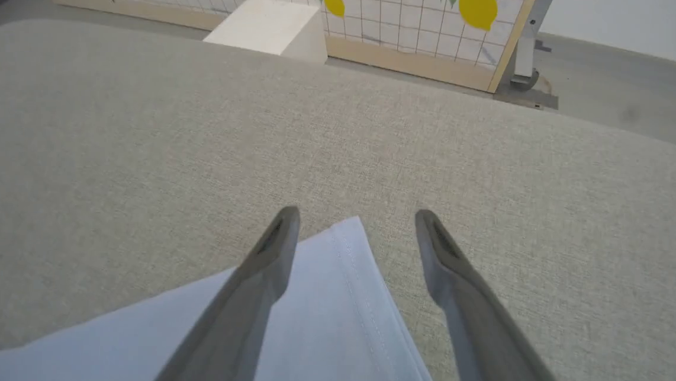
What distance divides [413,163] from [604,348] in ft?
0.498

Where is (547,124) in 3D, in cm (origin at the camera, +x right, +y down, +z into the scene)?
(17.8, -5.6, 23.9)

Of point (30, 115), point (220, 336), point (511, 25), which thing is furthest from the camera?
point (511, 25)

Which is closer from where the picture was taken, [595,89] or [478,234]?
[478,234]

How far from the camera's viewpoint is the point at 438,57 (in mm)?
722

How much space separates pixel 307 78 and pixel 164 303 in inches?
8.63

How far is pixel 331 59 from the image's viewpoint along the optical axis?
0.863m

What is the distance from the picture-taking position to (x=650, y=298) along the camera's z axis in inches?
6.18

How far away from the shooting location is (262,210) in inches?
7.84

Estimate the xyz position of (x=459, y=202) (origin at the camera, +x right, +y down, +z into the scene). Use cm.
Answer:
(8.3, 0.8, 19.6)

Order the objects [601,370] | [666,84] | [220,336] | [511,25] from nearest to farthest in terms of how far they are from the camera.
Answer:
1. [220,336]
2. [601,370]
3. [511,25]
4. [666,84]

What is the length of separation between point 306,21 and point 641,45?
83.3 cm

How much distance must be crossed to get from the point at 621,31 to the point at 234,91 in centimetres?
92.5

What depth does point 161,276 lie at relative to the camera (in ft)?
0.593

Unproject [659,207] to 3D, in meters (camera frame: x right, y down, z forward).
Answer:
(0.225, 0.012, 0.188)

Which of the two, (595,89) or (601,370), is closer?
(601,370)

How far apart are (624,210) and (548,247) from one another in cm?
7.0

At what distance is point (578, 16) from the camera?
671mm

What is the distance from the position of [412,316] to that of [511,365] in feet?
0.362

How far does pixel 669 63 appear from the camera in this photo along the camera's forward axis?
66.0cm

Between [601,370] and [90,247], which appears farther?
[90,247]

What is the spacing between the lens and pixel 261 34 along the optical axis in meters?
0.705

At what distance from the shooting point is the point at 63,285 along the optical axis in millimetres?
182
